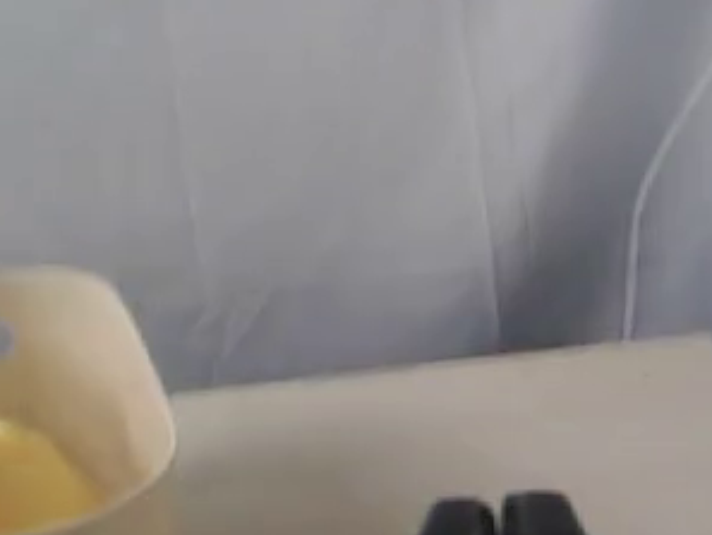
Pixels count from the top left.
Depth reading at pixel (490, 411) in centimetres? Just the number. 77
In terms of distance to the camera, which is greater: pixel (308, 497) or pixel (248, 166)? pixel (248, 166)
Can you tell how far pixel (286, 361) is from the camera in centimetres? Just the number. 95
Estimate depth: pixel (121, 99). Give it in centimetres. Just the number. 86
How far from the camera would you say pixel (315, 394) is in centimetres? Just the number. 80
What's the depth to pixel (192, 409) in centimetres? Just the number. 79
